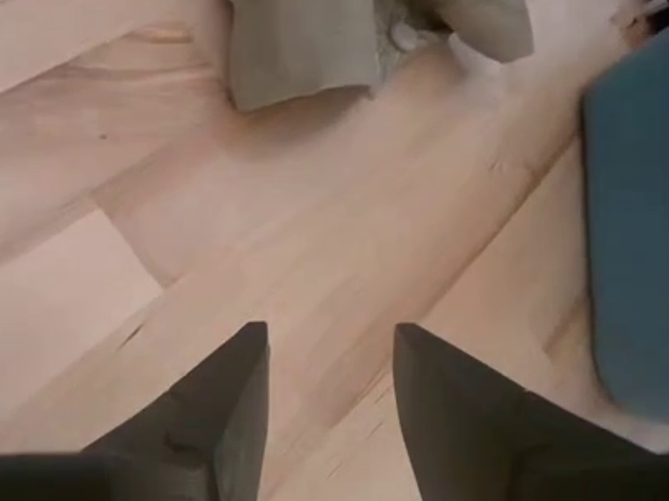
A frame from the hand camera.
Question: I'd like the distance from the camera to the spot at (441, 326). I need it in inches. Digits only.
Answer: 11.2

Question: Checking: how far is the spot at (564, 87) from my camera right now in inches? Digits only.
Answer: 15.5

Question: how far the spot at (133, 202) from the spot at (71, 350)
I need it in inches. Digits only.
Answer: 2.4

